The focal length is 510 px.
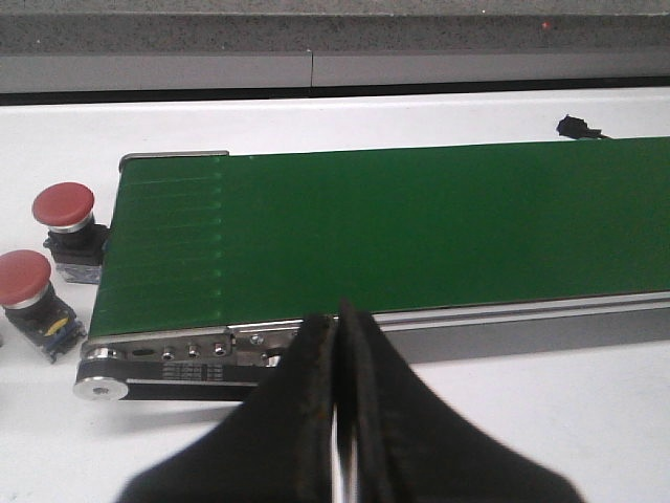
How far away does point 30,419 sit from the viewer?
32.2cm

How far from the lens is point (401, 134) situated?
532 mm

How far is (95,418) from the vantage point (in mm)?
325

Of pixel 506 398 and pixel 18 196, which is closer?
pixel 506 398

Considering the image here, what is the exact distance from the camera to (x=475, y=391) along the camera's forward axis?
353 millimetres

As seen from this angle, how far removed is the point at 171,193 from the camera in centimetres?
36.3

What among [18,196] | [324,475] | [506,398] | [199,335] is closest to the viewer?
[324,475]

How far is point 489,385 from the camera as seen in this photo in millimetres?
357

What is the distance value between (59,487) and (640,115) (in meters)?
0.635

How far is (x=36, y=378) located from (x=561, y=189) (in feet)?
1.283

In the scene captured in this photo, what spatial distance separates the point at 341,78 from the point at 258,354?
0.345m

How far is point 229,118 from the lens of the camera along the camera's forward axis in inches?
20.88

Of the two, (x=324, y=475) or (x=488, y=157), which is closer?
(x=324, y=475)

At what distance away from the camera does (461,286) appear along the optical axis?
1.069 ft

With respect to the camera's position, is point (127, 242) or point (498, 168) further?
point (498, 168)

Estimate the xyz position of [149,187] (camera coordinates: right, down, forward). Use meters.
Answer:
(-0.132, -0.029, 0.366)

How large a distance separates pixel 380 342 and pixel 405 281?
0.228 metres

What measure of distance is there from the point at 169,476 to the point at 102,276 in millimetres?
285

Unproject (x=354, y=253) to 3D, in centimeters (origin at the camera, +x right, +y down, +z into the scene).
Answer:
(1.2, 1.6, 33.9)

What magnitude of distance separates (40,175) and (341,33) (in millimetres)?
310

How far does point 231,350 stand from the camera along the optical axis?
30.5 centimetres

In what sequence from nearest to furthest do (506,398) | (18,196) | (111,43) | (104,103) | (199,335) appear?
1. (199,335)
2. (506,398)
3. (18,196)
4. (111,43)
5. (104,103)

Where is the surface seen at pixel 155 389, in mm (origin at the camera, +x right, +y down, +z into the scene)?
(-102, 91, 292)
